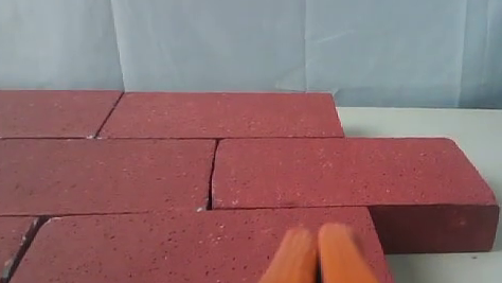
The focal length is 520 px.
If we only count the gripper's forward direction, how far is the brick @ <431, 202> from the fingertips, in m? Something like 0.27 m.
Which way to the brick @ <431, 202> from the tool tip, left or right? Easy: right.
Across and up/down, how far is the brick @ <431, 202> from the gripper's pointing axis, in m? It's 0.09 m to the right and 0.13 m down in the gripper's frame.
